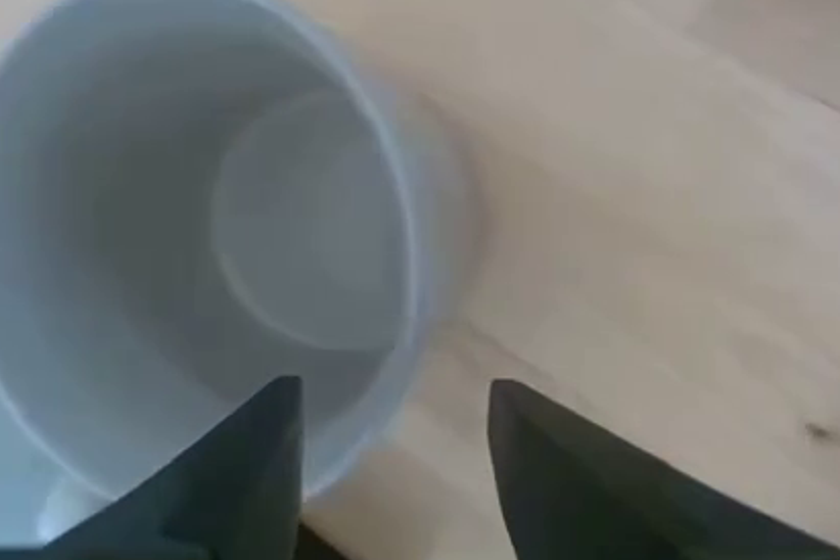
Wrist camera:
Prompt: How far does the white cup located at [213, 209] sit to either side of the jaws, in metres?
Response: 0.056 metres to the left

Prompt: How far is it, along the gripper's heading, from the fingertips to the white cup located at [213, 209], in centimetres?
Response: 12.2 centimetres

